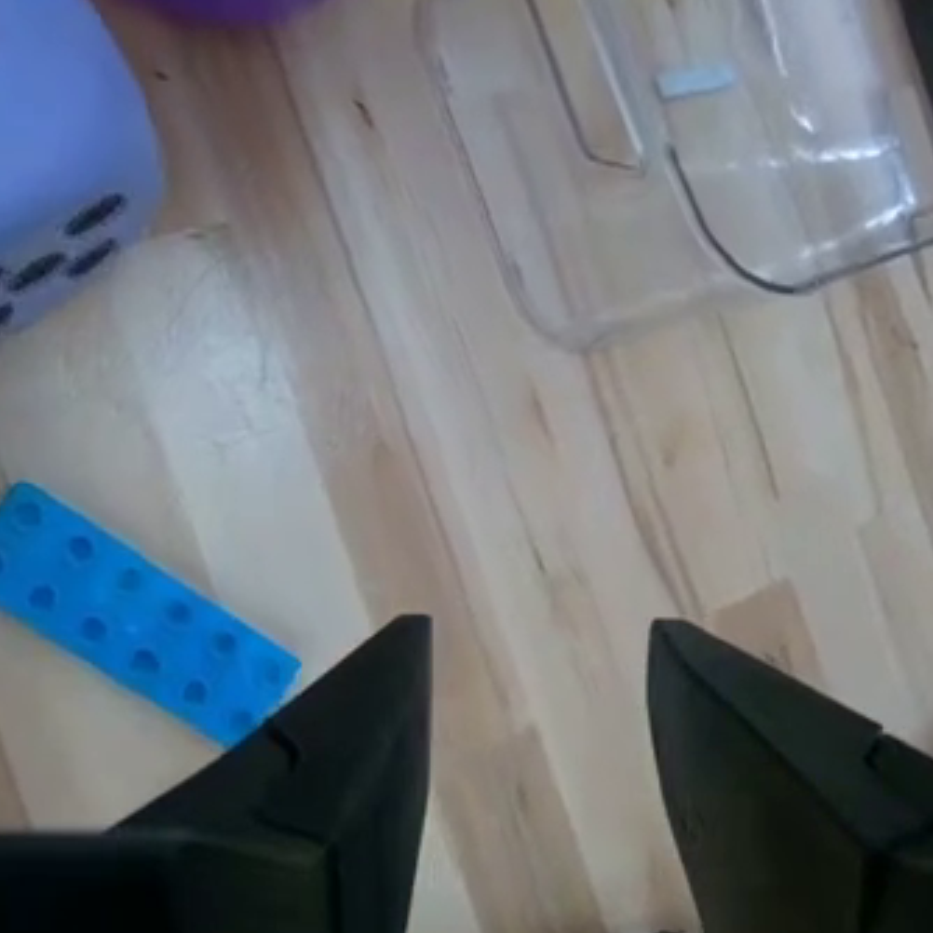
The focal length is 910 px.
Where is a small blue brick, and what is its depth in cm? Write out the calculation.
Position in the image: (40, 562)
Opposite edges: (95, 665), (155, 568)
Size in the image = sqrt((155 - 95)^2 + (665 - 568)^2) = 114 px
True size ≈ 3.1 cm
Distance from the camera = focal length * true size / size in the image = 910 * 3.1 / 114 = 24.7 cm
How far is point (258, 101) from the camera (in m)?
0.300
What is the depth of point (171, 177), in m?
0.285
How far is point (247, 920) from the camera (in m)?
0.043
